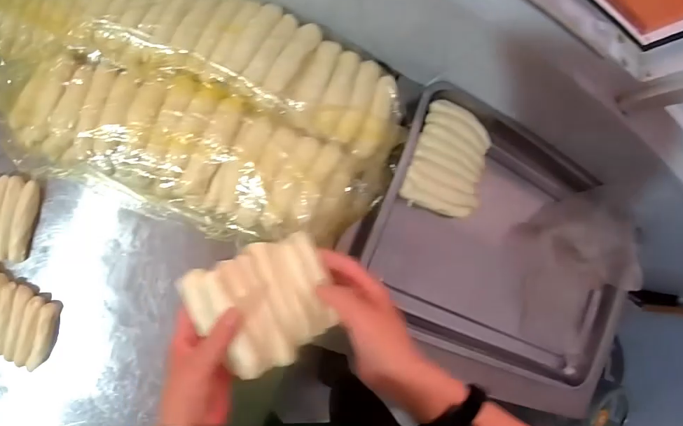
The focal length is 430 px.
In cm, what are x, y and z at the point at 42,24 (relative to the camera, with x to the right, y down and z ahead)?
(-36.7, -25.4, 41.2)

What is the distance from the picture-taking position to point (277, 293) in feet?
1.33

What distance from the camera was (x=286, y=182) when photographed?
486mm

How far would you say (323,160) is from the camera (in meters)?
0.51

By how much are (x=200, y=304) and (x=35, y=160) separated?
337 millimetres

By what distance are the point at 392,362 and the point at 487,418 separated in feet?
0.35

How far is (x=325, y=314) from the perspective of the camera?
0.44 metres

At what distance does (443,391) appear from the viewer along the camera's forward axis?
0.36m

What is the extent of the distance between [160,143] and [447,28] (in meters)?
0.35

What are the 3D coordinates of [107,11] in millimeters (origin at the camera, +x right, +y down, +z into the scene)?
(-277, -258, 433)

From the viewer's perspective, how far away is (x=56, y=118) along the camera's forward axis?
1.395ft

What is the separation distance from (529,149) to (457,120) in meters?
0.15

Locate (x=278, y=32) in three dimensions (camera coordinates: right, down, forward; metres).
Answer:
(-0.073, -0.224, 0.495)

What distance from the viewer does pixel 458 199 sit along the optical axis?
58.1 cm

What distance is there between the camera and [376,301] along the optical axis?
39.8 cm

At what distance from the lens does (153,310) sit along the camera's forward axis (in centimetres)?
50.8
